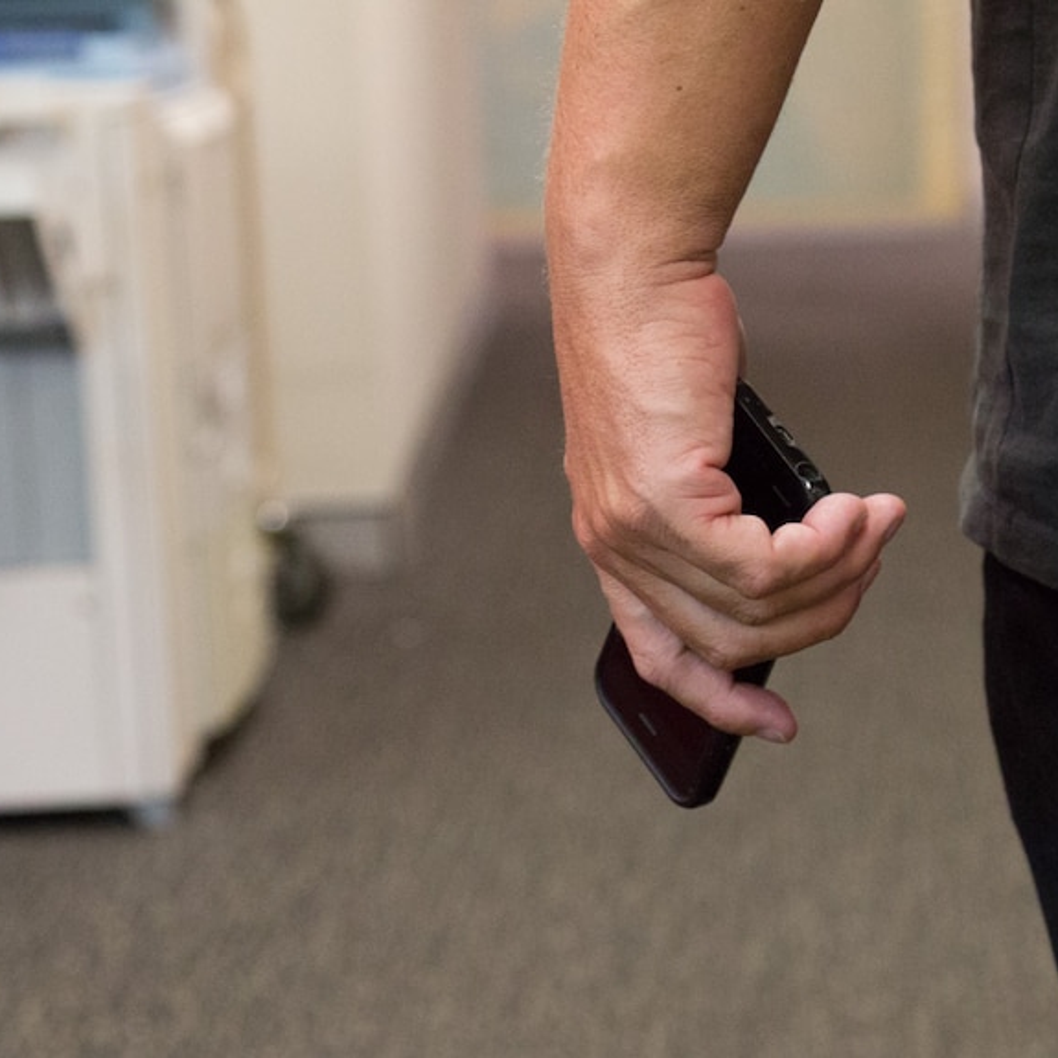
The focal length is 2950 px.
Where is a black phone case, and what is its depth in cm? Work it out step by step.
Pixel: (654, 709)
Edges: (654, 775), (779, 422)
Size in the image = √((779 - 654)² + (775 - 422)²) = 374 px
Physical size ≈ 12.3 cm
Depth = focal length · physical size / size in the image = 2950 · 12.3 / 374 = 97.0 cm
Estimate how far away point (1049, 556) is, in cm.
89.8
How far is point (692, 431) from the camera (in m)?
0.852
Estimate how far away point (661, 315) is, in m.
0.854
